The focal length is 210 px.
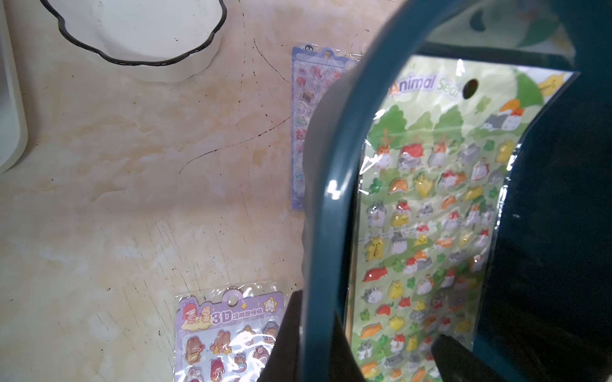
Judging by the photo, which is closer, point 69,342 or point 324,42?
point 69,342

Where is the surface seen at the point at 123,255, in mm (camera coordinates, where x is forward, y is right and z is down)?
(183, -158, 56)

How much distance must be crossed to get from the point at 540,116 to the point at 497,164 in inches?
1.14

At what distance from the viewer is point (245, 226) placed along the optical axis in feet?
0.695

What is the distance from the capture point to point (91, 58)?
20.4 cm

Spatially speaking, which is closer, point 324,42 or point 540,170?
point 540,170

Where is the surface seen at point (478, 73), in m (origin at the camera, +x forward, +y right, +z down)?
(0.086, 0.069, -0.042)

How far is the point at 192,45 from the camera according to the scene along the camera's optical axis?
0.736 feet

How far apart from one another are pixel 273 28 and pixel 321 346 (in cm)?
30.4

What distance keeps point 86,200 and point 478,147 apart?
0.287 m

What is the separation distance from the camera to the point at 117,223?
186mm

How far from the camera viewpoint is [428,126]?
0.297ft

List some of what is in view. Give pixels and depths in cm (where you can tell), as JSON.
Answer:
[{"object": "bluish sticker sheet", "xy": [301, 132]}, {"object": "green animal sticker sheet", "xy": [430, 214], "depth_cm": 10.8}]

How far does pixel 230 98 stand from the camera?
23.2cm

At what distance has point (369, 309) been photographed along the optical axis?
107mm

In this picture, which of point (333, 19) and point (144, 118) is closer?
point (144, 118)

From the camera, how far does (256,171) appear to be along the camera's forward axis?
225mm

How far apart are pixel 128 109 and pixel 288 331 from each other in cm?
24.0
